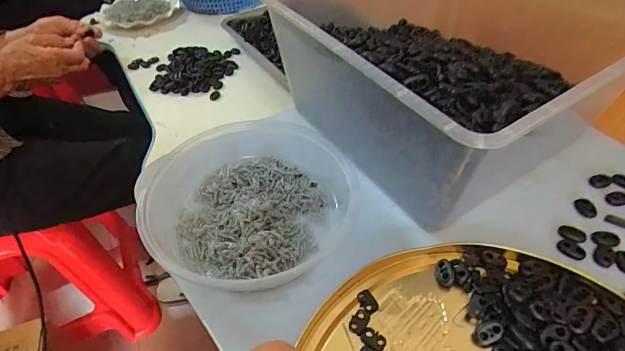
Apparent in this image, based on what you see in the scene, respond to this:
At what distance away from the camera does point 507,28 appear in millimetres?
566

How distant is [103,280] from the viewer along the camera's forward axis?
87.0cm

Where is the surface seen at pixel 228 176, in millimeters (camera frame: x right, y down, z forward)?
(-84, 1, 379)

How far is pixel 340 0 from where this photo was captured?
1.782 feet

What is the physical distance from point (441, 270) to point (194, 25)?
2.543ft

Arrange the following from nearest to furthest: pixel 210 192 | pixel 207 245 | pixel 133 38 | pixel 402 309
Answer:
pixel 402 309 → pixel 207 245 → pixel 210 192 → pixel 133 38

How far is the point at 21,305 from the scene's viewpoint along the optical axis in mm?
1139

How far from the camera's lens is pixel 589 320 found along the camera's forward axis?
0.27 m

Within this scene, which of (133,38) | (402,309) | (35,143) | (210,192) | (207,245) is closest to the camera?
(402,309)

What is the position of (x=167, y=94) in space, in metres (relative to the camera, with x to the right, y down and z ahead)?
(-0.255, -0.141, 0.667)

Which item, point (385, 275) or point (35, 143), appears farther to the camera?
point (35, 143)

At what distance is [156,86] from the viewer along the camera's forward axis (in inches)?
27.04

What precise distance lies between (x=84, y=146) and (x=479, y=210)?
0.73m

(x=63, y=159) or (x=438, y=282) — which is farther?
(x=63, y=159)

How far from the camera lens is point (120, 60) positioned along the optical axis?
2.531ft

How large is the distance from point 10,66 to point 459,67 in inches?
26.17

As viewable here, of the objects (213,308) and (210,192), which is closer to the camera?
(213,308)

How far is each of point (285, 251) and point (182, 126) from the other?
35.6cm

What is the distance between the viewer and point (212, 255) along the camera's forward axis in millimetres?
335

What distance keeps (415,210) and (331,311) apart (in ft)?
0.39

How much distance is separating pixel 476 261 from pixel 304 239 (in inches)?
5.93

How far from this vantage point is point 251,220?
13.35 inches

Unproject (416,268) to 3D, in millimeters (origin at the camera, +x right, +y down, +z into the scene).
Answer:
(91, 81, 332)
